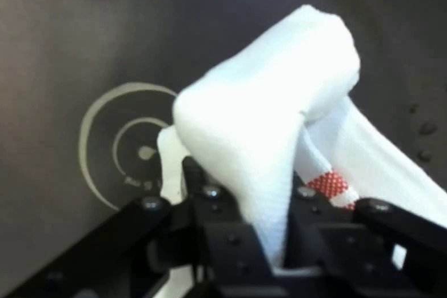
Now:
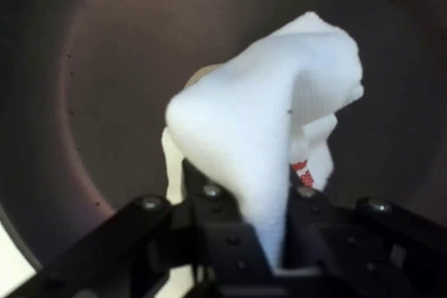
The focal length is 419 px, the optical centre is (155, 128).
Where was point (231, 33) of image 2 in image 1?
[116, 67]
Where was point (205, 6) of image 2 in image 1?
[78, 31]
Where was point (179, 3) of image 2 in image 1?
[42, 27]
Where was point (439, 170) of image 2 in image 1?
hidden
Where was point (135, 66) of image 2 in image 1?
out of view
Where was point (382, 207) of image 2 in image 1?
on the gripper
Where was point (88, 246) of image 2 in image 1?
on the gripper
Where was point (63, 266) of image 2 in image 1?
on the gripper
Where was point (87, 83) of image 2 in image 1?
out of view
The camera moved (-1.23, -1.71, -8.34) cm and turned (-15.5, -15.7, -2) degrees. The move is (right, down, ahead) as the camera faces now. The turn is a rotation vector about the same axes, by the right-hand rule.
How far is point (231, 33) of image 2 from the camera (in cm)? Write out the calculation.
Same point in image 1: (116, 67)
Lens distortion: small
Corrected for the turn = (116, 67) rotated by (15.5, 15.7, 2) degrees = (239, -58)
Disparity in y = -58 - 33 = -91 px
Pixels from centre = -58 - 128 = -186 px
Depth = (focal length × move down - pixels from centre × move ahead) / disparity = (419 × (-1.71) - (-186) × (-8.34)) / (-91) = (-716.49 - 1551.24) / (-91) = -2267.73 / (-91) = 24.9 cm
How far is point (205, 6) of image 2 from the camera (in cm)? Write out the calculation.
Same point in image 1: (78, 31)
Lens distortion: small
Corrected for the turn = (78, 31) rotated by (15.5, 15.7, 2) degrees = (198, -99)
Disparity in y = -99 - 6 = -105 px
Pixels from centre = -99 - 128 = -227 px
Depth = (focal length × move down - pixels from centre × move ahead) / disparity = (419 × (-1.71) - (-227) × (-8.34)) / (-105) = (-716.49 - 1893.18) / (-105) = -2609.67 / (-105) = 24.9 cm
